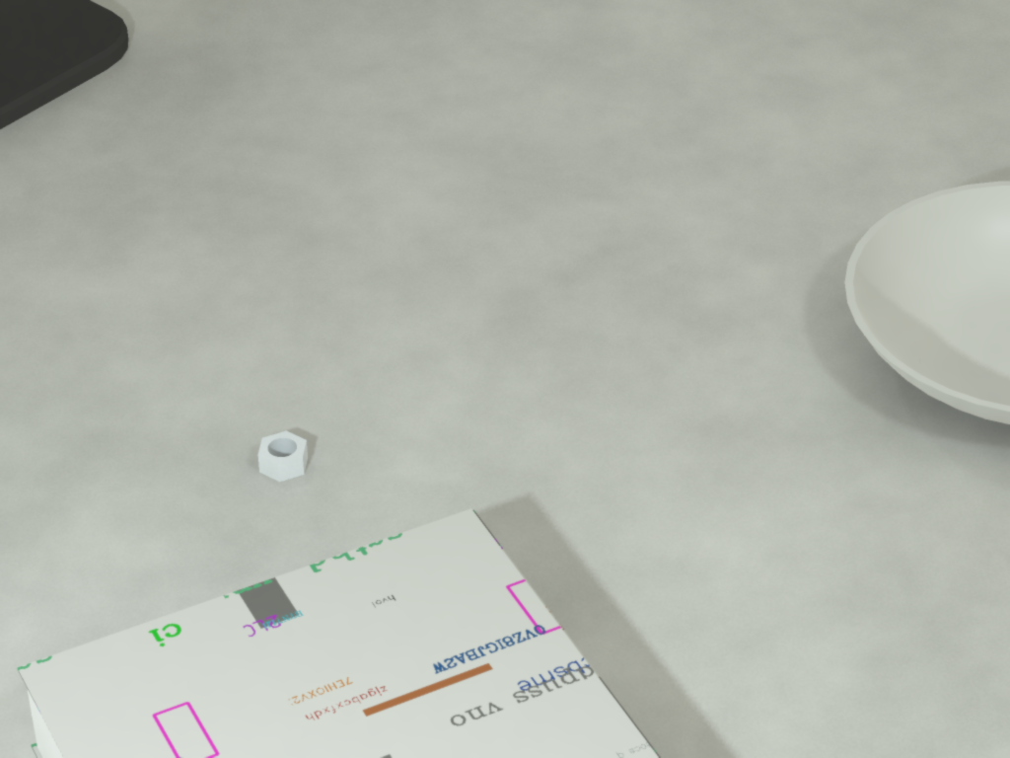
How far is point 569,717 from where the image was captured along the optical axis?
831mm

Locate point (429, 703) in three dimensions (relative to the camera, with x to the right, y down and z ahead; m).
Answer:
(-0.023, 0.099, 0.837)

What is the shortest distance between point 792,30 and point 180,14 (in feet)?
0.889

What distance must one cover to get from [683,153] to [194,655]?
368 mm

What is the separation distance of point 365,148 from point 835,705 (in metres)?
0.360

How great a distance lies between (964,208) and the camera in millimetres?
1051

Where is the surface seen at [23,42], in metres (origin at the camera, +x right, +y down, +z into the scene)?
(-0.208, -0.145, 1.181)

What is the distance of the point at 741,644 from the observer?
905mm

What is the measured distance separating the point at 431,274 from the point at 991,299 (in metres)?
0.216

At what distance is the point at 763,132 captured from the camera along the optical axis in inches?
44.77

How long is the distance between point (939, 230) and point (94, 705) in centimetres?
39.3

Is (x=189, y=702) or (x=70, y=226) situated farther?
(x=70, y=226)

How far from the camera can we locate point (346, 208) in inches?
43.29

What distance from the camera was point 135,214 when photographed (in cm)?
109.9

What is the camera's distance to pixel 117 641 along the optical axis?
860 mm

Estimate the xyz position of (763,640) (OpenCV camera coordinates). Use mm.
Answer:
(86, 87, 906)

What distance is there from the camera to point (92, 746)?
0.825m

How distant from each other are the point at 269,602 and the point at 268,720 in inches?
2.03

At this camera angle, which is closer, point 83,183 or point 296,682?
point 296,682

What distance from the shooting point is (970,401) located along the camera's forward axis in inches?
37.51
